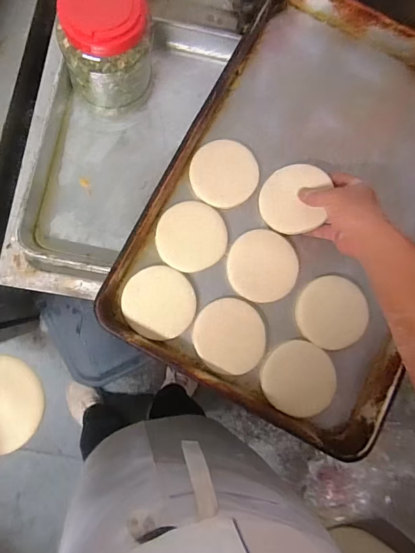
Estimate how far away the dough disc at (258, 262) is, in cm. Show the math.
Endpoints: (261, 229), (261, 304)
Physical size ≈ 10.8 cm
Size in pixels = 304 − 229 = 75 px
Focal length ≈ 400 px
Depth = focal length × physical size ÷ size in pixels = 400 × 10.8 ÷ 75 = 57.6 cm
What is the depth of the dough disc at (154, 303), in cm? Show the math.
Endpoints: (120, 303), (196, 303)
Physical size ≈ 10.9 cm
Size in pixels = 196 − 120 = 76 px
Depth = focal length × physical size ÷ size in pixels = 400 × 10.9 ÷ 76 = 57.4 cm
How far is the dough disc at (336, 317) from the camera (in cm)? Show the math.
Endpoints: (331, 274), (331, 351)
Physical size ≈ 10.9 cm
Size in pixels = 351 − 274 = 77 px
Depth = focal length × physical size ÷ size in pixels = 400 × 10.9 ÷ 77 = 56.6 cm
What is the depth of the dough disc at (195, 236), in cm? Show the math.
Endpoints: (154, 236), (228, 236)
Physical size ≈ 10.7 cm
Size in pixels = 228 − 154 = 74 px
Depth = focal length × physical size ÷ size in pixels = 400 × 10.7 ÷ 74 = 57.8 cm
